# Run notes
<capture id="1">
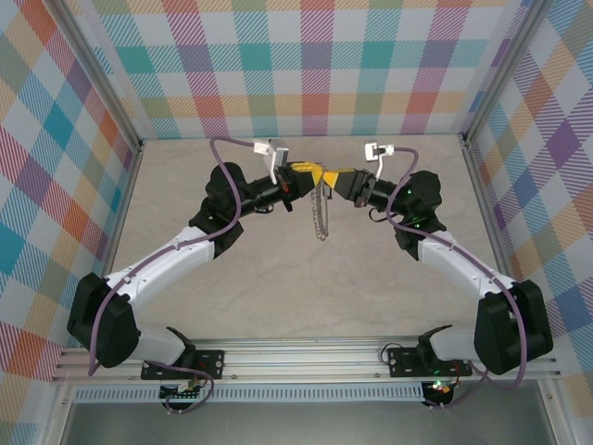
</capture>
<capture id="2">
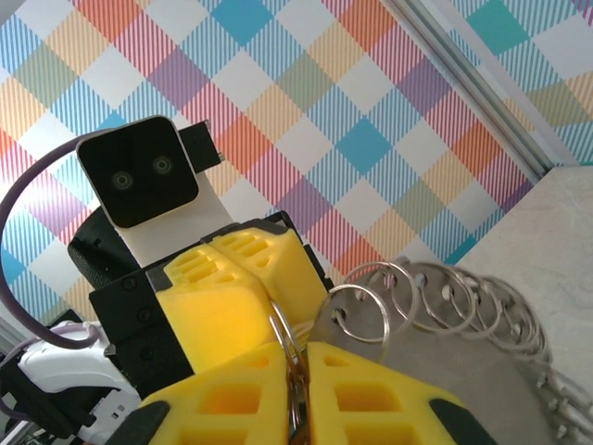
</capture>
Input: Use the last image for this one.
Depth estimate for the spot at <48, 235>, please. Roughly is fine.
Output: about 0.71 m
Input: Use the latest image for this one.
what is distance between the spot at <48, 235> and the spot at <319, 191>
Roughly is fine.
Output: about 0.55 m
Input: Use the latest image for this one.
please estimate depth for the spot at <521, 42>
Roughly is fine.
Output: about 0.59 m
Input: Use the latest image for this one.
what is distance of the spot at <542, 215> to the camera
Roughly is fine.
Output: about 0.64 m
